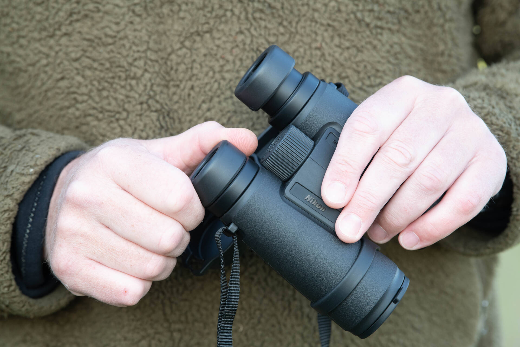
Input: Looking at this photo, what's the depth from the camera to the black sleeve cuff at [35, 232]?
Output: about 22.8 centimeters
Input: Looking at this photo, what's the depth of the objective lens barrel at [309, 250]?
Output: about 19.6 centimeters
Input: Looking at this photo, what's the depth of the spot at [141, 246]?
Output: about 19.8 centimeters
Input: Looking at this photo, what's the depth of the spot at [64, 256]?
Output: about 20.0 centimeters
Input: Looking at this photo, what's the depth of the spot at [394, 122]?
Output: about 20.3 centimeters
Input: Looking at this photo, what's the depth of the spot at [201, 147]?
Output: about 21.7 centimeters
